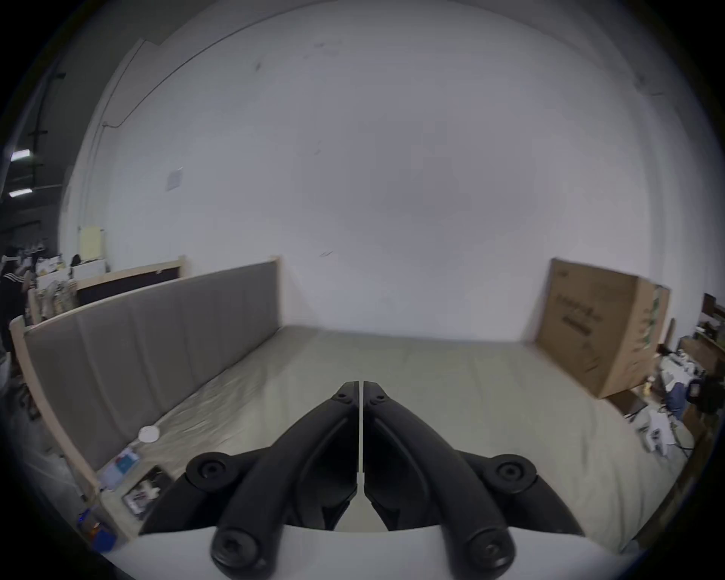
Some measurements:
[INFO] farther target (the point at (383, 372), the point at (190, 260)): the point at (190, 260)
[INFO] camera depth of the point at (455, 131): 84.5 cm
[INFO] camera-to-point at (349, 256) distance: 107.4 cm
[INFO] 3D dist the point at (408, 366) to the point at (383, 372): 12.0 cm
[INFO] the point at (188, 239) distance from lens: 123.5 cm
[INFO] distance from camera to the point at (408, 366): 85.6 cm
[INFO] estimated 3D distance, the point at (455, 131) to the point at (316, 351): 131.3 cm
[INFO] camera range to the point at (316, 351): 96.5 cm
